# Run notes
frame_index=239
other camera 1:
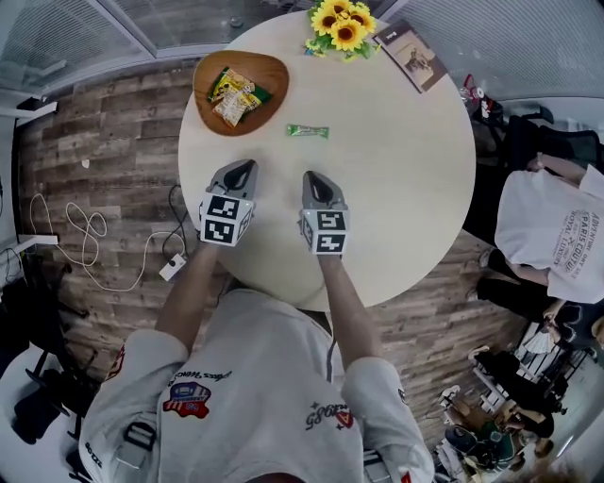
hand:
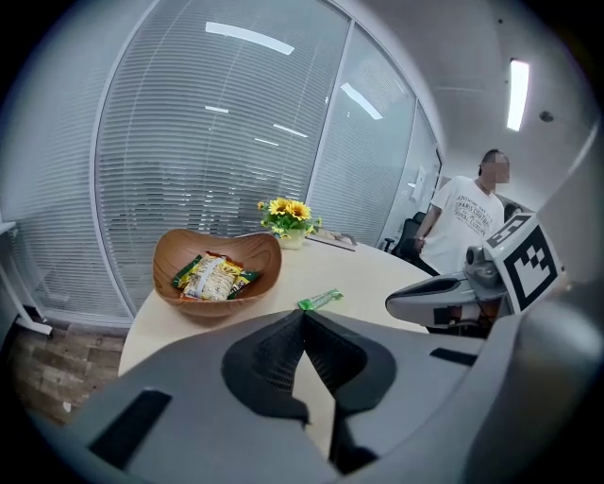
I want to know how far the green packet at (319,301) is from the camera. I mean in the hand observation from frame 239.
About 278 millimeters.

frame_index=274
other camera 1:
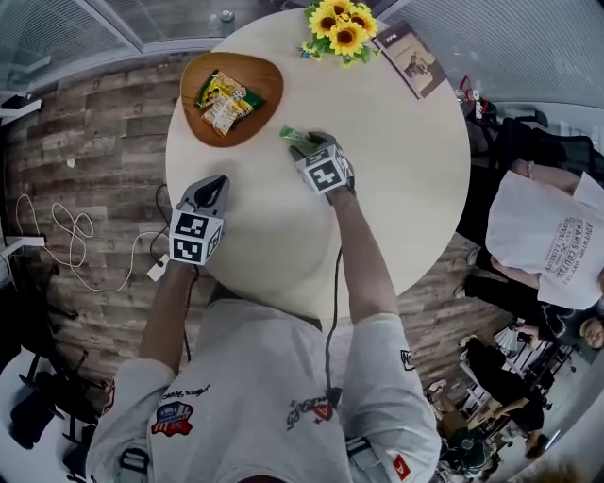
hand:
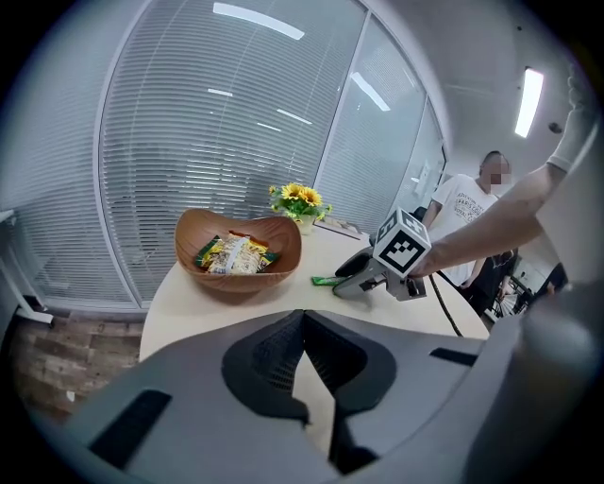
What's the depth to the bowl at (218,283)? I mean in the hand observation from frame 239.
About 180 millimeters.

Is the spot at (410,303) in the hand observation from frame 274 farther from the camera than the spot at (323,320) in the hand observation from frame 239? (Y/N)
Y.

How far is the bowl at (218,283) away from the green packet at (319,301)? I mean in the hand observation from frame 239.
About 192 millimeters.

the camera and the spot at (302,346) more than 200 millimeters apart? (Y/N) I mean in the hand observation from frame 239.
N.

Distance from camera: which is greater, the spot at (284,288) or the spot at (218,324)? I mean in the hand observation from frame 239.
The spot at (284,288).

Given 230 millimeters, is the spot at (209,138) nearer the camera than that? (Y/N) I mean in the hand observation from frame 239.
N.

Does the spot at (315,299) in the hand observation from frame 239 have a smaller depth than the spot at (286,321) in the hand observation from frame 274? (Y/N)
N.

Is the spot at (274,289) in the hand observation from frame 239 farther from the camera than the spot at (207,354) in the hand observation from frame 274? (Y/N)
Y.

